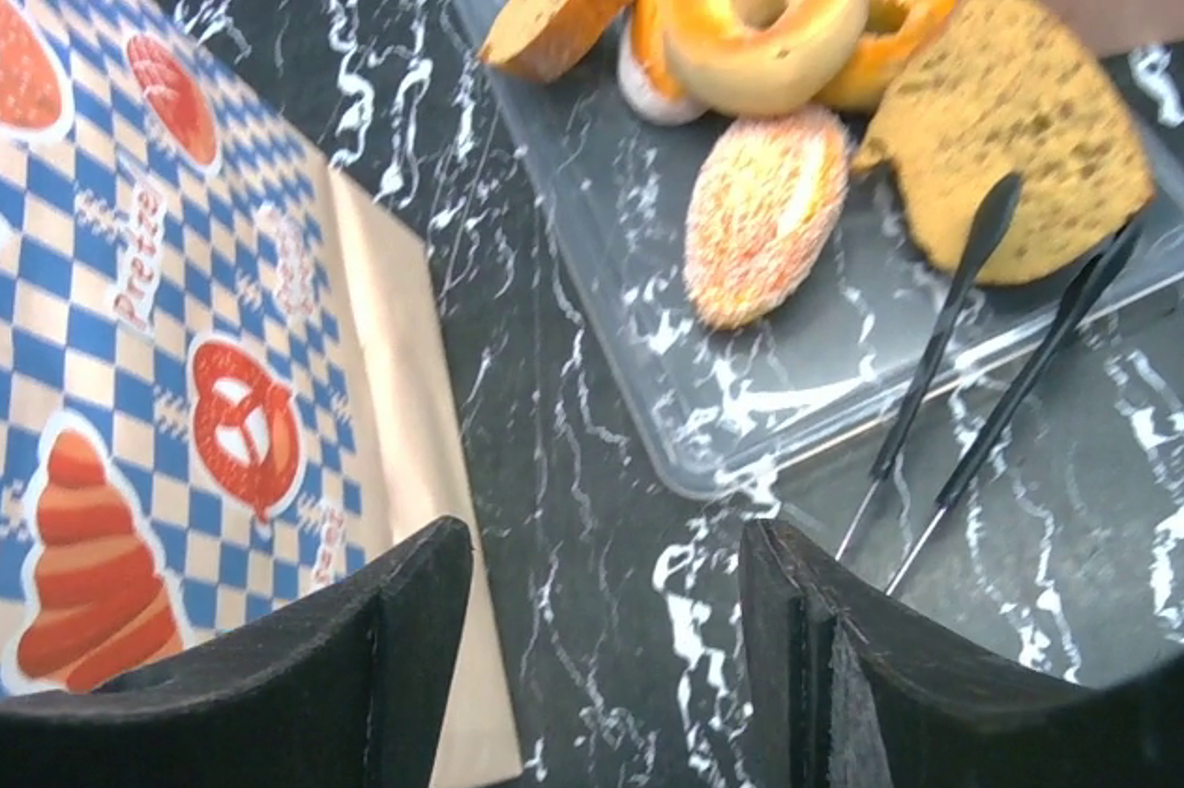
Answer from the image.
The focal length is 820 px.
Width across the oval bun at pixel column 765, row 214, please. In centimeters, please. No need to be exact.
Roughly 6 centimeters.

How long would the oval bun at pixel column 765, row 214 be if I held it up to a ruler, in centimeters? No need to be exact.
around 10 centimeters

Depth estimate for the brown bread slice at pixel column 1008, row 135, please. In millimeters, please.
It's about 318 millimeters away.

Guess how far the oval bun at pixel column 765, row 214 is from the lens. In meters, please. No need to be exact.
Maybe 0.34 meters.

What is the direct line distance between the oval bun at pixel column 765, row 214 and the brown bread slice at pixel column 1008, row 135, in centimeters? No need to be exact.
10 centimeters

